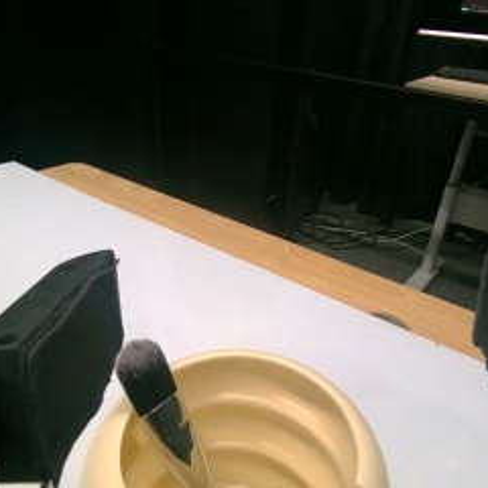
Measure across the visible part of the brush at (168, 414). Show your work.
Physical size ~ 1.5 cm
Edges: (144, 425), (183, 408)
Size in the image = sqrt((183 - 144)**2 + (425 - 408)**2) = 43 px
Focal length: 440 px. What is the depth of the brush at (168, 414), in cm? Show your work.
Depth = focal length * physical size / size in the image = 440 * 1.5 / 43 = 15.3 cm
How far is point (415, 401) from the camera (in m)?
0.298
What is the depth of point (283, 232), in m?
1.815
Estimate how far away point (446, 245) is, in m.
1.997
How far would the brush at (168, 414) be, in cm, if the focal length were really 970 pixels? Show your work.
Depth = focal length * physical size / size in the image = 970 * 1.5 / 43 = 33.8 cm
